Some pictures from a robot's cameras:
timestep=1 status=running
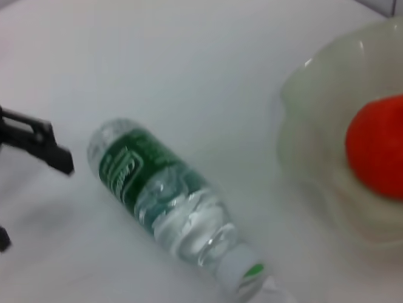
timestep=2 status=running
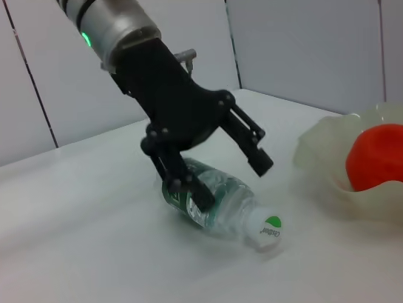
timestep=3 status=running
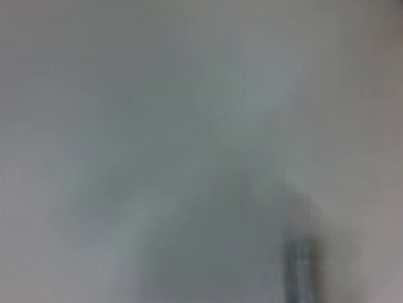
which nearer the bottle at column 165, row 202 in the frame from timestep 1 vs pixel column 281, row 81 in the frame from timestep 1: The bottle at column 165, row 202 in the frame from timestep 1.
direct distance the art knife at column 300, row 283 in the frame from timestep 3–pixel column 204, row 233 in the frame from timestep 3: 4.6 centimeters.
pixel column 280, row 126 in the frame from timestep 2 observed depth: 70.8 centimeters.
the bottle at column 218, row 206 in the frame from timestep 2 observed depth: 41.9 centimeters.
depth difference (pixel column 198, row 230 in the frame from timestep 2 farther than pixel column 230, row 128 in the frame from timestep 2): 9.8 centimeters.
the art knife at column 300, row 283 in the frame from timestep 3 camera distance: 18.9 centimeters.
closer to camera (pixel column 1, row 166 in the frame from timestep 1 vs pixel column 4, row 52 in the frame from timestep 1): Pixel column 1, row 166 in the frame from timestep 1.
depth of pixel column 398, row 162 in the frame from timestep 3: 19.5 centimeters.
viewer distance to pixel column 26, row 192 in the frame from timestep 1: 42.6 centimeters.
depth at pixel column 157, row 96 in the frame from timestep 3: 20.0 centimeters.
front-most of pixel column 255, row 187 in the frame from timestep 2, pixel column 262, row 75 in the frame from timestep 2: Pixel column 255, row 187 in the frame from timestep 2.
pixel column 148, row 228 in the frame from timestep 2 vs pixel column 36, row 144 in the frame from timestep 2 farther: Pixel column 36, row 144 in the frame from timestep 2.
